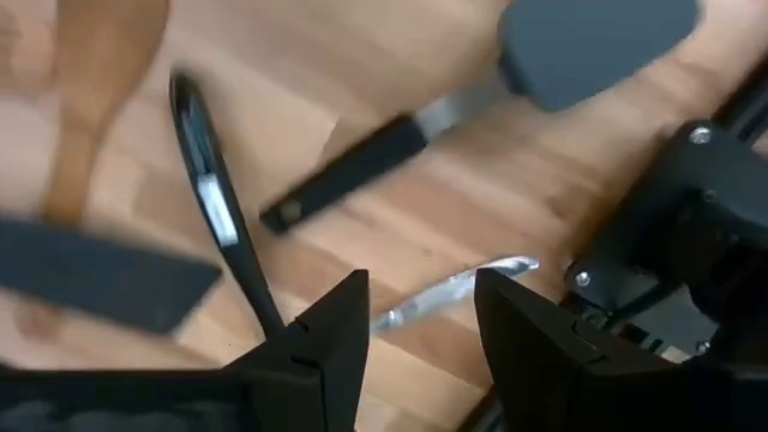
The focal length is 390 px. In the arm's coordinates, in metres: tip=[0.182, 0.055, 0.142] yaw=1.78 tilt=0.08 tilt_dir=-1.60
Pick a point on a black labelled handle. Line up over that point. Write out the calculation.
Black labelled handle: at (396, 143)
Going straight down, the gripper lands at: (426, 168)
Gap right in the image ≈ -0.019 m
Gap up in the image ≈ 0.016 m
Image right, in the arm's axes = (cos(yaw), sin(yaw)) = (cos(1.78), sin(1.78)) = (-0.208, 0.978)
Image up, in the arm's axes = (-sin(yaw), cos(yaw)) = (-0.978, -0.208)
Move = gap right × image right + gap up × image up = -0.019 × (-0.208, 0.978) + 0.016 × (-0.978, -0.208) = (-0.012, -0.022) m
Target = tip + move = (0.182, 0.055) + (-0.012, -0.022) = (0.170, 0.033) m
Length of the move = √((-0.012)² + (-0.022)²) = 0.025 m
Already lined up (within 0.02 m)? 0.025 ≥ 0.02, so no
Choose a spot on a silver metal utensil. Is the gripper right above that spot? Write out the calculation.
Silver metal utensil: at (451, 292)
Going straight down, the gripper lands at: (426, 168)
Gap right in the image ≈ 0.020 m
Gap up in the image ≈ -0.087 m
Image right, in the arm's axes = (cos(yaw), sin(yaw)) = (cos(1.78), sin(1.78)) = (-0.208, 0.978)
Image up, in the arm's axes = (-sin(yaw), cos(yaw)) = (-0.978, -0.208)
Move = gap right × image right + gap up × image up = 0.020 × (-0.208, 0.978) + (-0.087) × (-0.978, -0.208) = (0.081, 0.038) m
Target = tip + move = (0.182, 0.055) + (0.081, 0.038) = (0.263, 0.093) m
Length of the move = √(0.081² + 0.038²) = 0.089 m
Lined up (within 0.02 m)? 0.089 ≥ 0.02, so no
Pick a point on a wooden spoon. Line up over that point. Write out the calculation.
Wooden spoon: at (111, 30)
Going straight down, the gripper lands at: (426, 168)
Gap right in the image ≈ -0.192 m
Gap up in the image ≈ 0.083 m
Image right, in the arm's axes = (cos(yaw), sin(yaw)) = (cos(1.78), sin(1.78)) = (-0.208, 0.978)
Image up, in the arm's axes = (-sin(yaw), cos(yaw)) = (-0.978, -0.208)
Move = gap right × image right + gap up × image up = -0.192 × (-0.208, 0.978) + 0.083 × (-0.978, -0.208) = (-0.041, -0.205) m
Target = tip + move = (0.182, 0.055) + (-0.041, -0.205) = (0.141, -0.150) m
Length of the move = √((-0.041)² + (-0.205)²) = 0.209 m
Already lined up (within 0.02 m)? 0.209 ≥ 0.02, so no
